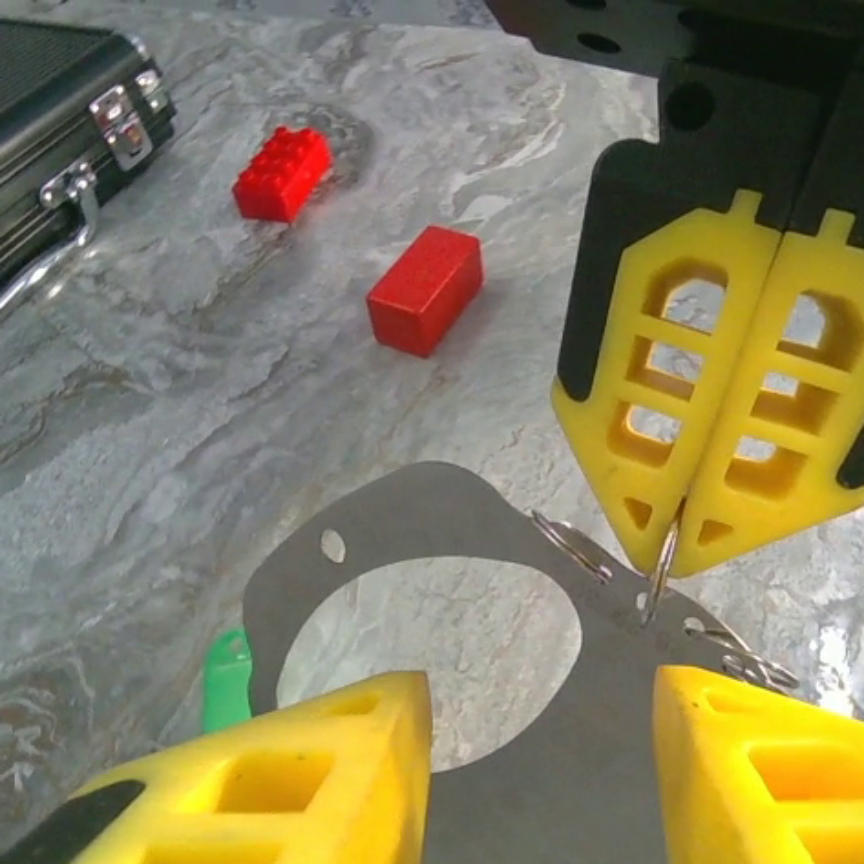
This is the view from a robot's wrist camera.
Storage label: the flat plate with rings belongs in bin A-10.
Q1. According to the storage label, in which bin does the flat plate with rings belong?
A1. Bin A-10.

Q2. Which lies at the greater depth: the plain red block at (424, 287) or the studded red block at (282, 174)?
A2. the studded red block

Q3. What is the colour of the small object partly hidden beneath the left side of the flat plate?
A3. The partly hidden object is green.

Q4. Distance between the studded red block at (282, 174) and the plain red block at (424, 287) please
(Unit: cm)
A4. around 14.3 centimetres

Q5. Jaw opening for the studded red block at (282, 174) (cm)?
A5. around 3.6 centimetres

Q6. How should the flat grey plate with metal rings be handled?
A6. It should be gripped gently by a ring or an edge and kept from bending.

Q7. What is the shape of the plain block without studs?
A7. The plain block is a rectangular prism.

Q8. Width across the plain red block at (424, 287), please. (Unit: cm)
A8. around 3.9 centimetres

